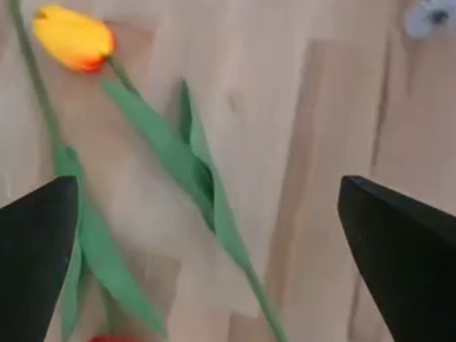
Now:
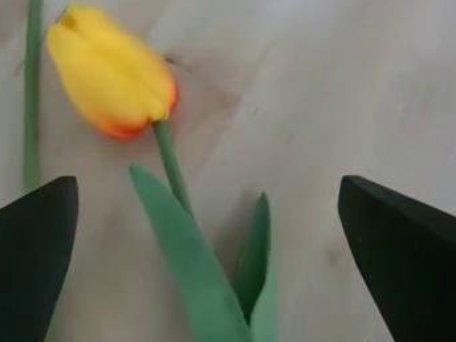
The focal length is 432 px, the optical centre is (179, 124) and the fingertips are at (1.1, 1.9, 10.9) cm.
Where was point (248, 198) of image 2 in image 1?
[174, 83]
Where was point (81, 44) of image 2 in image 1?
[52, 26]
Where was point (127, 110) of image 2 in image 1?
[89, 54]
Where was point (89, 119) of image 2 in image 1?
[69, 66]
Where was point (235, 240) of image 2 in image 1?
[171, 105]
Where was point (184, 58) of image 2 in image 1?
[115, 19]
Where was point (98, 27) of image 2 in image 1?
[59, 14]
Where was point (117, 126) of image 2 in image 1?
[86, 64]
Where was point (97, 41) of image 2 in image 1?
[61, 21]
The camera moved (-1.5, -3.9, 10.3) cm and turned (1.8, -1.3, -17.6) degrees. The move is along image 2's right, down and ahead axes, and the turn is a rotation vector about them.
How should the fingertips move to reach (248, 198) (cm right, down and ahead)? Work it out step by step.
Same point in image 1: (174, 83)
Lens distortion: small
Corrected for the turn = (174, 83) rotated by (-1.8, 1.3, 17.6) degrees = (194, 98)
Parallax in y = 98 - 198 = -100 px
Pixels from centre = 98 - 124 = -26 px
Depth = (focal length * move down - pixels from centre * move ahead) / parallax = (432 * (-3.9) - (-26) * 10.3) / (-100) = (-1684.8 - (-267.8)) / (-100) = -1417 / (-100) = 14.2 cm
Right of the camera = (x - centre x) * depth / focal length = (248 - 179) * 14.2 / 432 = 2.3 cm
Down from the camera = (y - centre y) * depth / focal length = (198 - 124) * 14.2 / 432 = 2.4 cm
From the fingertips = (right, down, depth) - fingertips = (2.3, 2.4, 14.2) - (1.1, 1.9, 10.9) = (1.2, 0.5, 3.3) cm
If I closed now, would that point be between the fingertips? no
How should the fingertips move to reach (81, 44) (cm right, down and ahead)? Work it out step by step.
Same point in image 1: (52, 26)
Lens distortion: small
Corrected for the turn = (52, 26) rotated by (-1.8, 1.3, 17.6) degrees = (96, 9)
Parallax in y = 9 - 44 = -35 px
Pixels from centre = 9 - 124 = -115 px
Depth = (focal length * move down - pixels from centre * move ahead) / parallax = (432 * (-3.9) - (-115) * 10.3) / (-35) = (-1684.8 - (-1184.5)) / (-35) = -500.3 / (-35) = 14.3 cm
Right of the camera = (x - centre x) * depth / focal length = (81 - 179) * 14.3 / 432 = -3.2 cm
Down from the camera = (y - centre y) * depth / focal length = (44 - 124) * 14.3 / 432 = -2.6 cm
From the fingertips = (right, down, depth) - fingertips = (-3.2, -2.6, 14.3) - (1.1, 1.9, 10.9) = (-4.3, -4.5, 3.4) cm
If I closed now, would that point be between the fingertips? no
